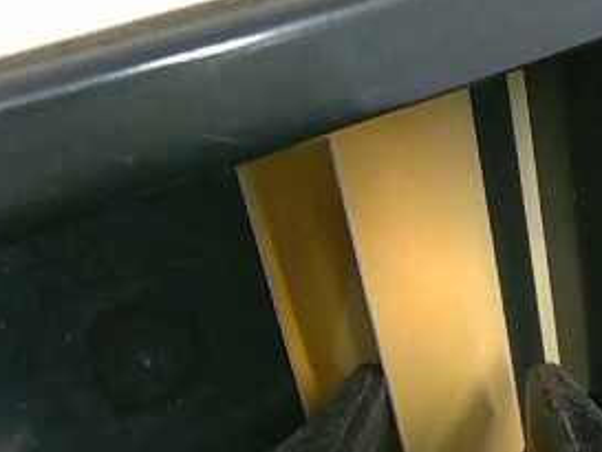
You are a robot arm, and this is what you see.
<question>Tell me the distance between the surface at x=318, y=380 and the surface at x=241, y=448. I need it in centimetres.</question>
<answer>1.9 centimeters.</answer>
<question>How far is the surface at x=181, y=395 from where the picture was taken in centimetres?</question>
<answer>15.2 centimeters.</answer>
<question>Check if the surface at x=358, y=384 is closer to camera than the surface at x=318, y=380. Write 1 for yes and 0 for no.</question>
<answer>1</answer>
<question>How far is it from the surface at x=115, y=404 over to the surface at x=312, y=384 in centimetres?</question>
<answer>3.3 centimeters.</answer>
